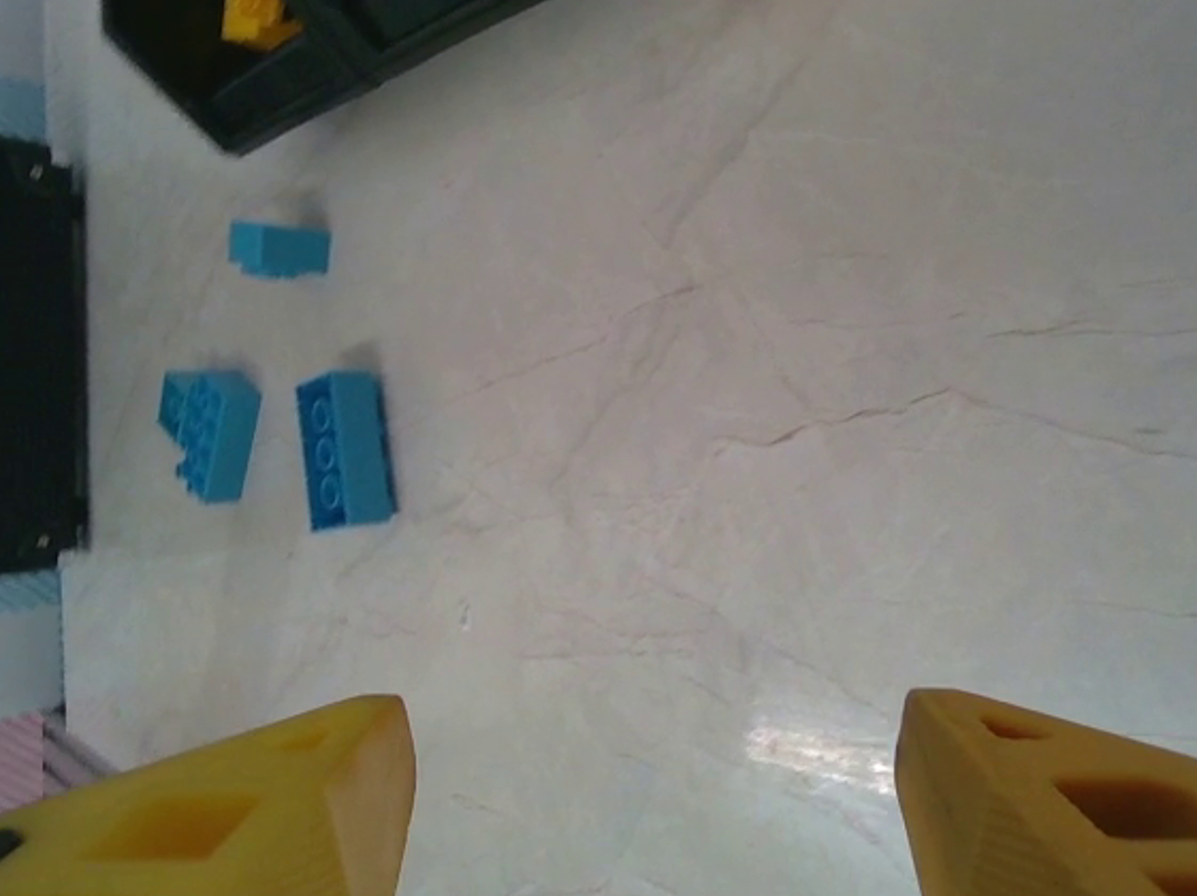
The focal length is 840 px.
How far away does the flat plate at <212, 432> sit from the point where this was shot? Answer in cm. The z-distance from the camera to the flat plate at <212, 432> is 42.0 cm.
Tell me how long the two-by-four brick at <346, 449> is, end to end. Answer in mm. The estimated length of the two-by-four brick at <346, 449> is 62 mm.
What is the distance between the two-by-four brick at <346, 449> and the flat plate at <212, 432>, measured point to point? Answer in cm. The two-by-four brick at <346, 449> and the flat plate at <212, 432> are 12.9 cm apart.
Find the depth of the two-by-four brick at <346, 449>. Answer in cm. Looking through the camera, the two-by-four brick at <346, 449> is about 33.6 cm away.
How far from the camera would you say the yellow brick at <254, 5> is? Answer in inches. The yellow brick at <254, 5> has a depth from the camera of 13.4 in.
